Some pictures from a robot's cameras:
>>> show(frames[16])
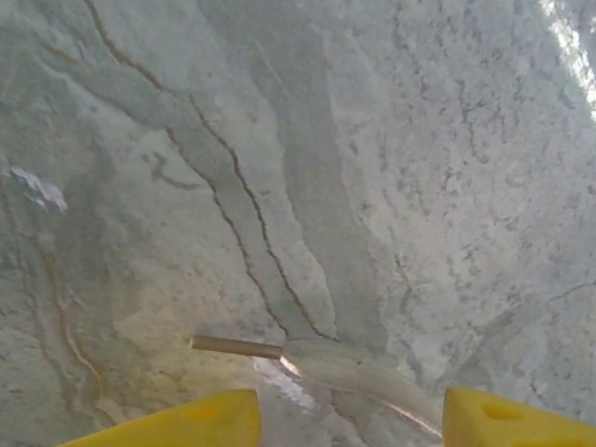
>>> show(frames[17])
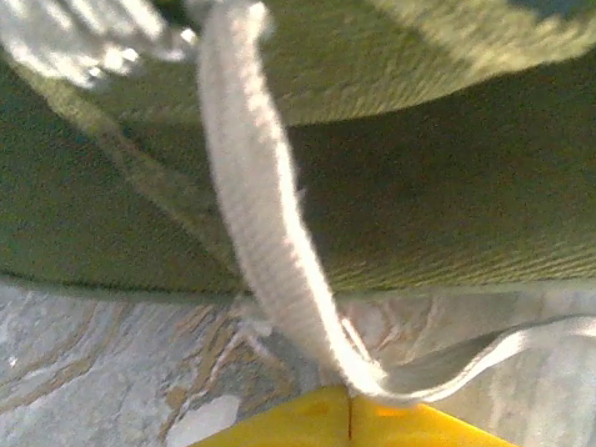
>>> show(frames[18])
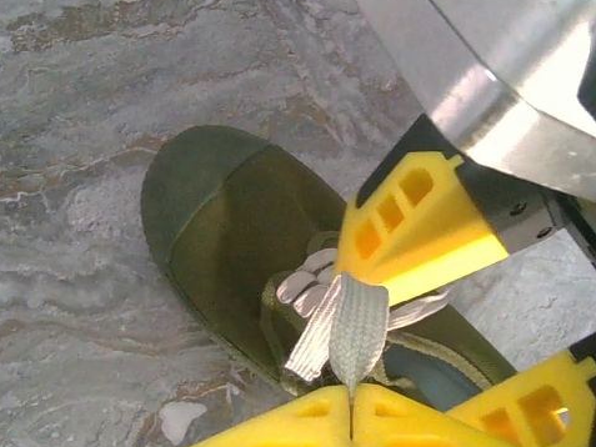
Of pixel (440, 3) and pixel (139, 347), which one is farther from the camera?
pixel (139, 347)
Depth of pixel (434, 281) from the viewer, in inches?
6.0
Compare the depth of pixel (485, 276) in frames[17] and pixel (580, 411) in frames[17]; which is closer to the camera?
pixel (485, 276) in frames[17]
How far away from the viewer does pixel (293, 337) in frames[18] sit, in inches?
9.2
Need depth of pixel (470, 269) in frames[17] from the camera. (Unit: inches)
2.4
